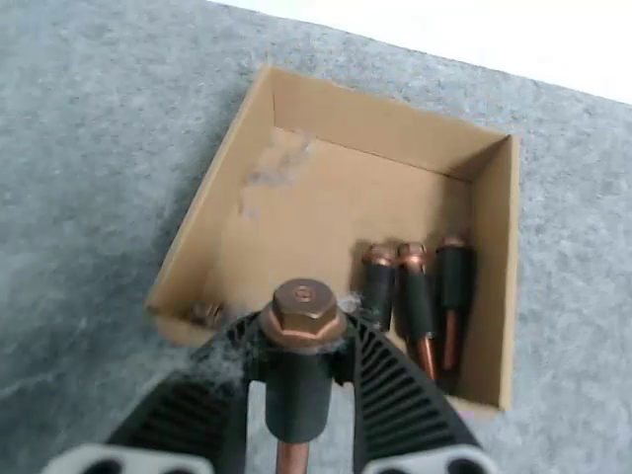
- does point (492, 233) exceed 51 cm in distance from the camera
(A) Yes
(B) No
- (B) No
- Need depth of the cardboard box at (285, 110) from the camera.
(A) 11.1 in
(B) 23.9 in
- (A) 11.1 in
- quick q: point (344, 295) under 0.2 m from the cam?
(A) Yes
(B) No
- (B) No
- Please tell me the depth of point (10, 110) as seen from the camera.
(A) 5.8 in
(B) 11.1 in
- (B) 11.1 in
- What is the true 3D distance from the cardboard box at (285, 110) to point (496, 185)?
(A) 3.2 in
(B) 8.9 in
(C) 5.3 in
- (C) 5.3 in
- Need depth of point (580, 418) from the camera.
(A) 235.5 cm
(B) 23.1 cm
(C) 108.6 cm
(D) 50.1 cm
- (B) 23.1 cm
